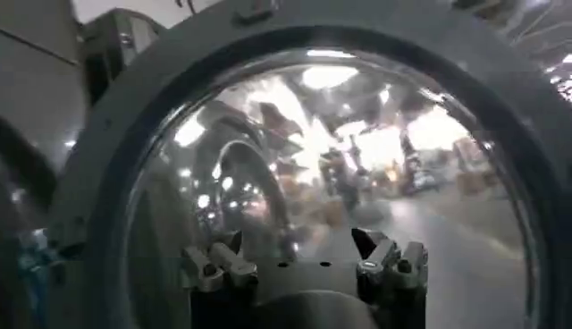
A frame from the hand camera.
Which is nearer to the camera, would you say: pixel (79, 29) or pixel (131, 45)?
Pixel (79, 29)
depth of pixel (46, 188)
32.1 cm
Work out how far pixel (77, 102) is from the camera's viewpoint.
39.3 cm
Say the depth of pixel (44, 113).
34.5 cm
What is the depth value of pixel (61, 43)?
38.9 cm
Checking: how far is pixel (53, 143) from my camera right now?
34.7 cm
